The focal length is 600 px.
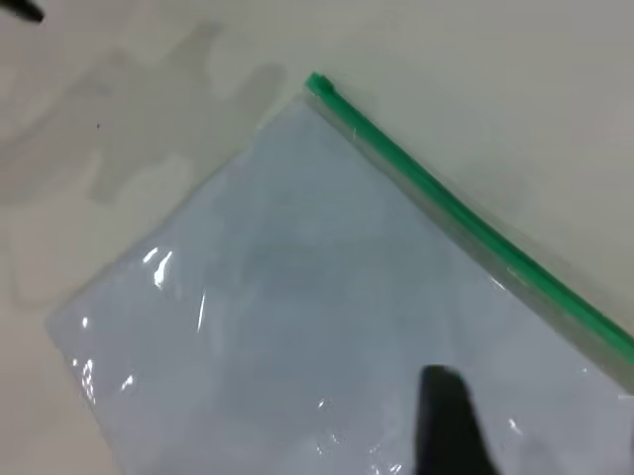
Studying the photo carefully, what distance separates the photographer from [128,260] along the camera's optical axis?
375 mm

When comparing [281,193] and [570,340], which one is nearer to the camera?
[570,340]

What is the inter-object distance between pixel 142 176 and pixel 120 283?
0.07 meters

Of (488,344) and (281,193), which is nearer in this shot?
(488,344)

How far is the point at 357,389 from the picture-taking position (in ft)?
0.96

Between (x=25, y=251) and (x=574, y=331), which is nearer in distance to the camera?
(x=574, y=331)

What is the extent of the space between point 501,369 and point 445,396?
179 millimetres

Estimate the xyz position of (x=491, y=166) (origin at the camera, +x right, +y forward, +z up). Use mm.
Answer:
(94, 315, 40)

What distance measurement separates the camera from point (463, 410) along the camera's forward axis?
10.5 cm

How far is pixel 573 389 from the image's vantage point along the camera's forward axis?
0.857 ft

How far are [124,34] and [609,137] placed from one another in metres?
0.35

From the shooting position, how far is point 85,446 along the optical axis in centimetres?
33.8

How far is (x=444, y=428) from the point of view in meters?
0.10

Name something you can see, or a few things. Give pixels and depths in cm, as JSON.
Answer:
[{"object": "zipper", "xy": [466, 223], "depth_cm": 30.8}, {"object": "bag", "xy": [277, 327], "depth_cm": 32.2}]

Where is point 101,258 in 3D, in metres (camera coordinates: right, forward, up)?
(-0.133, 0.384, -0.010)

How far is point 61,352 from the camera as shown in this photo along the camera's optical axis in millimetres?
368

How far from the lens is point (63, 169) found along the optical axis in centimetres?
42.8

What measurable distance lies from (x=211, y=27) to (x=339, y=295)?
0.23m
